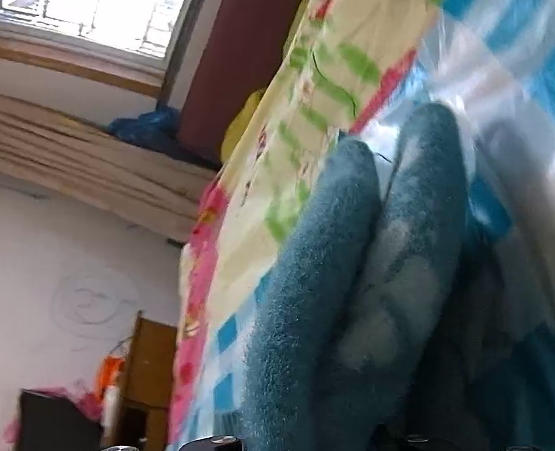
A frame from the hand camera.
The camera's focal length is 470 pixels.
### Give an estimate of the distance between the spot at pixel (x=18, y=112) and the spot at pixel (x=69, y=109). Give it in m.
approx 0.30 meters

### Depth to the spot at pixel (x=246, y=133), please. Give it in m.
Somewhere near 1.15 meters.

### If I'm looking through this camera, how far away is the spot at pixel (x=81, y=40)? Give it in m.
Its depth is about 2.29 meters.

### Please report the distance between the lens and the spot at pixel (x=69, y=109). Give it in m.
Estimated at 2.40 meters.

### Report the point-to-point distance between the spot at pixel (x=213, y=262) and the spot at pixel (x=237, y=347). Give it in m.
About 0.56 meters.

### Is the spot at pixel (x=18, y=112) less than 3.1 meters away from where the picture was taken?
Yes.

